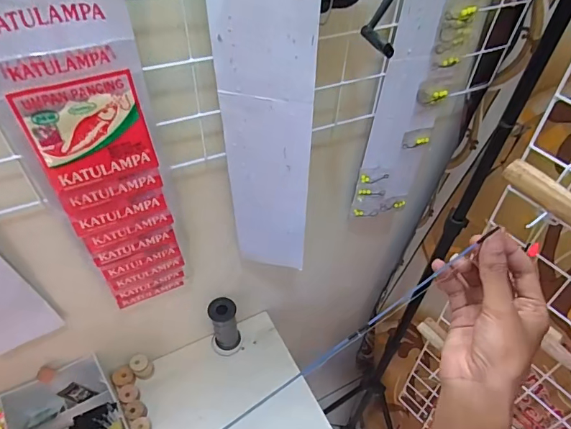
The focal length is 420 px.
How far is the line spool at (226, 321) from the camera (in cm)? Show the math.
Edges: (218, 297), (231, 351)
Physical size ≈ 10.3 cm
Apparent size = √((231 − 218)² + (351 − 297)²) = 56 px
Distance from the camera = focal length × physical size / apparent size = 420 × 10.3 / 56 = 77.2 cm
